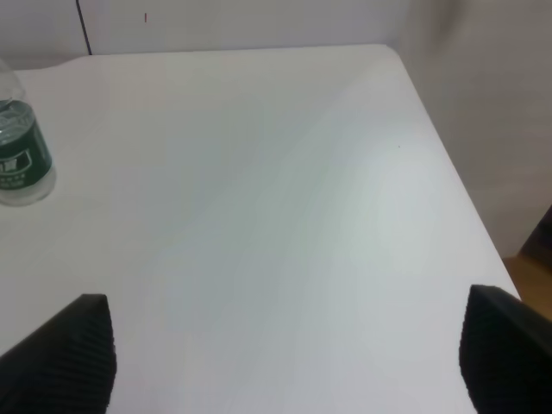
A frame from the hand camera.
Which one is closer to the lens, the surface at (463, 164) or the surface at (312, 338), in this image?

surface at (312, 338)

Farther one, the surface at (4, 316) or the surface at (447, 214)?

surface at (447, 214)

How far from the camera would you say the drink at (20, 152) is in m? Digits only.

0.38

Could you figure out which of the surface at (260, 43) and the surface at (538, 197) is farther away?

surface at (538, 197)

